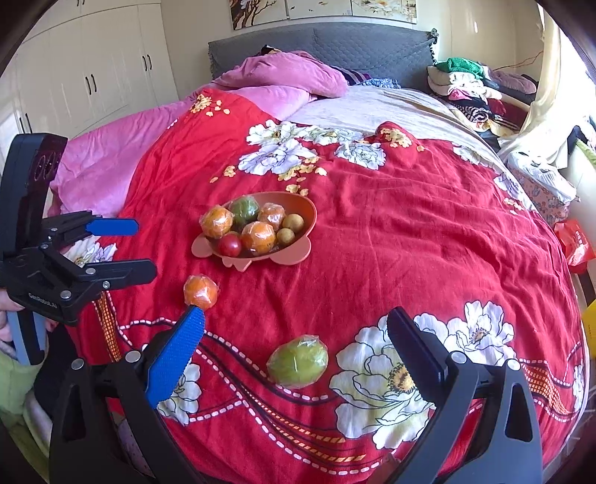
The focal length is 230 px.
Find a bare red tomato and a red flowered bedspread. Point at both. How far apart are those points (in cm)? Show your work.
Bare red tomato: pixel (230, 244), depth: about 25.7 cm
Red flowered bedspread: pixel (423, 226), depth: about 25.9 cm
Gap in the image plane: about 23.9 cm
Depth gap = 25.9 - 25.7 = 0.2 cm
Distance = sqrt(gap in the image plane^2 + depth gap^2) = sqrt(23.9^2 + 0.2^2) = 23.9 cm
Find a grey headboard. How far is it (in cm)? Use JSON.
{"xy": [396, 61], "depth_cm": 126.4}
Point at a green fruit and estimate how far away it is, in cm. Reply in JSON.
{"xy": [298, 362], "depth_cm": 15.9}
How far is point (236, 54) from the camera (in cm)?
152.2
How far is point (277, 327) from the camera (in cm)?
21.1
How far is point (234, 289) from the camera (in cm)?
24.4
